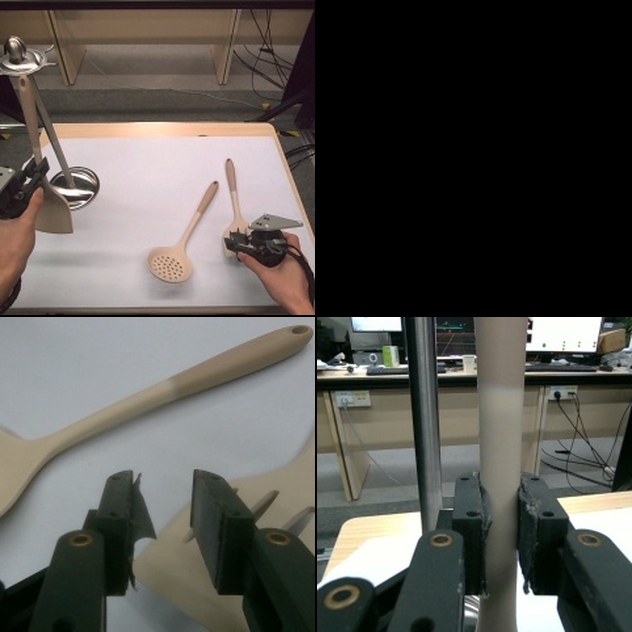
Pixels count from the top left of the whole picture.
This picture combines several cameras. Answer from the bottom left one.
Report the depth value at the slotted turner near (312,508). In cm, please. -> 13.6 cm
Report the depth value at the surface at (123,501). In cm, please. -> 8.4 cm
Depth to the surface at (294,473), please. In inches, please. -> 6.4 in
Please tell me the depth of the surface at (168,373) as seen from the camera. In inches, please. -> 9.2 in
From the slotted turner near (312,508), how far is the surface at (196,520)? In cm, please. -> 6.5 cm
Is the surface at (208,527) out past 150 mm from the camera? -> No
